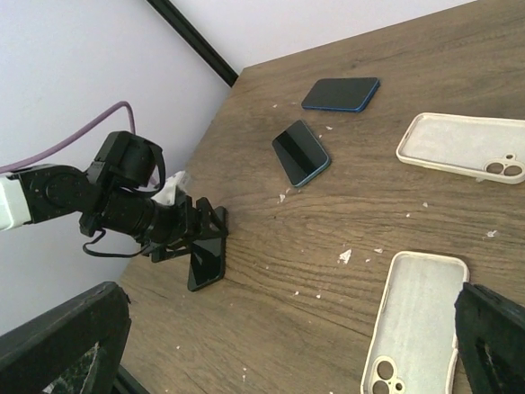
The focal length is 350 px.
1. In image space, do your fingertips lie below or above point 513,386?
above
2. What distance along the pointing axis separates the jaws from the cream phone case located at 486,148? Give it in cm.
approx. 30.0 cm
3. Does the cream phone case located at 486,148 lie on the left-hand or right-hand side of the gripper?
right
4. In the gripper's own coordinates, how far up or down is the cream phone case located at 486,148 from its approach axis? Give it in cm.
down by 6.5 cm
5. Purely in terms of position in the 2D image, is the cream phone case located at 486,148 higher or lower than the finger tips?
higher
